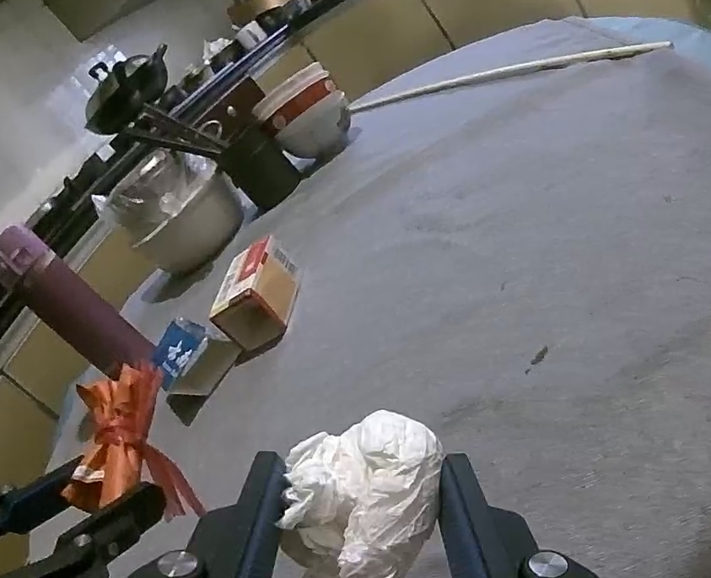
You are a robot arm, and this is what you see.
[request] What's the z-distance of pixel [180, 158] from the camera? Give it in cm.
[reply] 64.7
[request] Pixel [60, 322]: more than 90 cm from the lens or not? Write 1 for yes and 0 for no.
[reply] 0
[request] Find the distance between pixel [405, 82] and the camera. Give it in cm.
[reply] 74.1
